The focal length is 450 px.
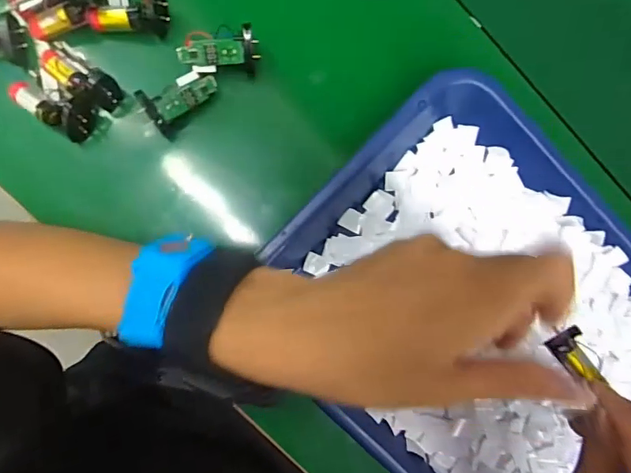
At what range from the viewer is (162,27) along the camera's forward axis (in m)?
0.327

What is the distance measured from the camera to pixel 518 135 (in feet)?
1.084

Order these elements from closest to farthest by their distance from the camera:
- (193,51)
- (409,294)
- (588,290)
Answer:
1. (409,294)
2. (193,51)
3. (588,290)

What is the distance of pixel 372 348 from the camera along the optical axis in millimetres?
203

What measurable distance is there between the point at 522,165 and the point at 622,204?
10.6 cm

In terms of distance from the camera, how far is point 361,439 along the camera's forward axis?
31.5 centimetres

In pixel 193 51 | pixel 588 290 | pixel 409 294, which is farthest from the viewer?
pixel 588 290

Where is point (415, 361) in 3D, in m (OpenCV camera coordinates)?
(0.044, 0.055, 0.197)

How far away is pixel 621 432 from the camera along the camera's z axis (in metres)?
0.208

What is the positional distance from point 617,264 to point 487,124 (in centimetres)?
14.8

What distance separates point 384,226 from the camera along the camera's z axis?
0.344 meters

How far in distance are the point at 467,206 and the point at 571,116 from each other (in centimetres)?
42.3

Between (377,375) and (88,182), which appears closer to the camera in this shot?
(377,375)

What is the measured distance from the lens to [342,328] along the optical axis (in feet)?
0.682

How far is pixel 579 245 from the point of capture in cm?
34.2

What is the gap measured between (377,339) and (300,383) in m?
0.041

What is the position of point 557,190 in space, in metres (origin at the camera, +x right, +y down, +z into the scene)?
(0.183, -0.034, 0.336)

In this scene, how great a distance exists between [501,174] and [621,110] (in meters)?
0.330

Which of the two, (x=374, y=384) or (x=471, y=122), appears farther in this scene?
(x=471, y=122)

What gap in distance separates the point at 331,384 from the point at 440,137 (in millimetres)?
221

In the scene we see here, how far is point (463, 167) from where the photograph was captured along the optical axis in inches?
13.81

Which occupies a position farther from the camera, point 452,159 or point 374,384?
point 452,159

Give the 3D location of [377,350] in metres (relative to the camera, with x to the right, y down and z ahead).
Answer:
(0.028, 0.052, 0.203)
